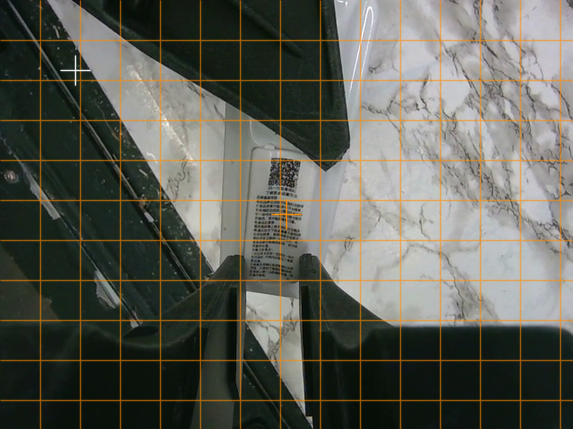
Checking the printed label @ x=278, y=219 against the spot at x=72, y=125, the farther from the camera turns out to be the spot at x=72, y=125.
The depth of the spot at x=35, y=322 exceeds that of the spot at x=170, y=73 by 43 mm.
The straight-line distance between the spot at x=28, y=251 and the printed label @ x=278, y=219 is 296 mm.
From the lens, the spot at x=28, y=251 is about 317 mm away.
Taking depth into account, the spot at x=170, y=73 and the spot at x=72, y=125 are 97 mm apart.
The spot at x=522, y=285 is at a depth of 338 mm.
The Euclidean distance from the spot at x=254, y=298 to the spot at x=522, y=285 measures 260 mm.
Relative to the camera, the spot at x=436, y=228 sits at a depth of 323 mm.
